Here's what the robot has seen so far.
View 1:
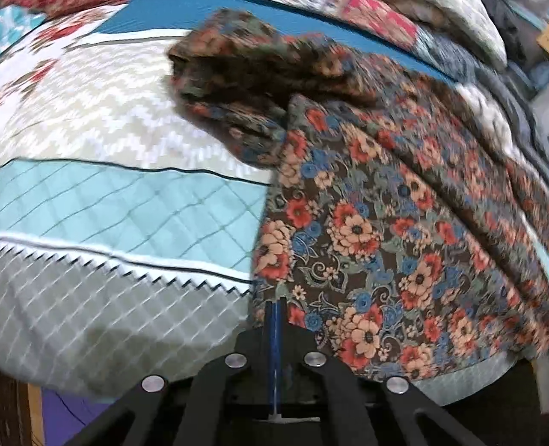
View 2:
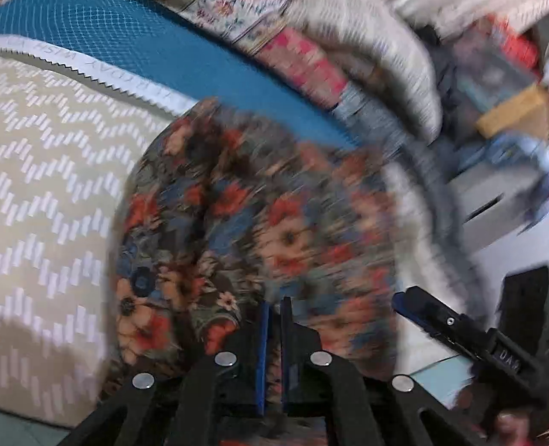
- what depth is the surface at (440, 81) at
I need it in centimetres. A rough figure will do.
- 78 centimeters
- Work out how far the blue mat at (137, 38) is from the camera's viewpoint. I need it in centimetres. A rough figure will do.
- 30 centimeters
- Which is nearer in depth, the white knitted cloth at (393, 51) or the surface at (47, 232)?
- the surface at (47, 232)
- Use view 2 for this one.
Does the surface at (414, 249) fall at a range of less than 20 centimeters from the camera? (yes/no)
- no
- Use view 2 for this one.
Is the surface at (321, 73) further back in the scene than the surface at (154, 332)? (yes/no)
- yes
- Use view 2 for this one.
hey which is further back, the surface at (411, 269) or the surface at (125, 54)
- the surface at (411, 269)
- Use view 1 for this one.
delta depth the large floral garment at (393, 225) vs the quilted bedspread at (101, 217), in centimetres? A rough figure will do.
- 6 centimeters
